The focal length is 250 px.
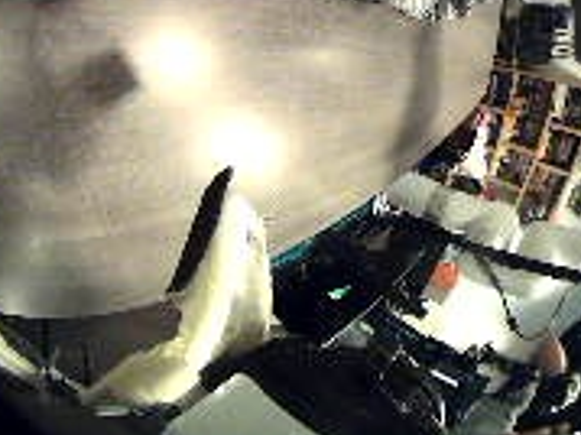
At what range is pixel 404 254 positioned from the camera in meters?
0.59

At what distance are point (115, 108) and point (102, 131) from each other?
17 mm

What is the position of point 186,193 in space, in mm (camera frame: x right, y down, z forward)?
(-80, -14, 191)

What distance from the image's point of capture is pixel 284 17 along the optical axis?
0.453ft

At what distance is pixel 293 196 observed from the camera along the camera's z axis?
0.27m

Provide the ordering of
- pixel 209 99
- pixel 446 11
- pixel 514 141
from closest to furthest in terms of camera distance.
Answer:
pixel 209 99 < pixel 446 11 < pixel 514 141

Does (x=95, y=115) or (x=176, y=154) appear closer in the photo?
(x=95, y=115)

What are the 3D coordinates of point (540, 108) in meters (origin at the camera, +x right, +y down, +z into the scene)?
(2.290, -0.650, 1.441)

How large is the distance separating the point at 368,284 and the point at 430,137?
0.33 metres

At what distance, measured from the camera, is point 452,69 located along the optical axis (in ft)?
1.22

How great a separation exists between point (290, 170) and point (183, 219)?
0.11 metres

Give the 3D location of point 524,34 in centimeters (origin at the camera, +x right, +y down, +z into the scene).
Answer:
(210.8, -128.7, 114.2)

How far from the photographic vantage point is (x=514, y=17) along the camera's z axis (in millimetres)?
1145

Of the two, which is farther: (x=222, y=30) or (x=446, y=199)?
(x=446, y=199)

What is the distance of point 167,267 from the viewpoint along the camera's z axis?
0.23 meters

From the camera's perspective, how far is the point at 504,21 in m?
1.23

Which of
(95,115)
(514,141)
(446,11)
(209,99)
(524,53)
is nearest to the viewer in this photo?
(95,115)

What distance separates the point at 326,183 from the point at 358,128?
7.6 cm

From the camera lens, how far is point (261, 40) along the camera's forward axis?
0.466 ft

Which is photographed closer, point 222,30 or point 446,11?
point 222,30

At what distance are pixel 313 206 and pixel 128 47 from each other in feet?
0.80

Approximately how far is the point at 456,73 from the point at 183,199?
551 mm

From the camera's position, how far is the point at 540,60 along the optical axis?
1.17 metres
